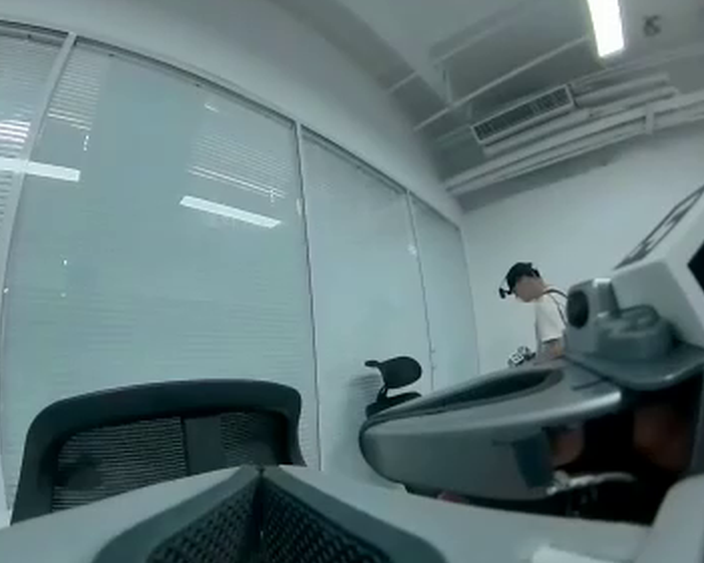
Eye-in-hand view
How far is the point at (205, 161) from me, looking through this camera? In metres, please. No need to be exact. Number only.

1.03

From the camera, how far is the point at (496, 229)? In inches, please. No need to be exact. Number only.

110

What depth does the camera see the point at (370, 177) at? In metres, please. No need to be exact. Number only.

1.88

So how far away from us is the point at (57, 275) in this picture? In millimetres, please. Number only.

568

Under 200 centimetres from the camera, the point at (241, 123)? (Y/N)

Y

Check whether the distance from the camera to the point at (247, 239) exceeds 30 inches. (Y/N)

Y

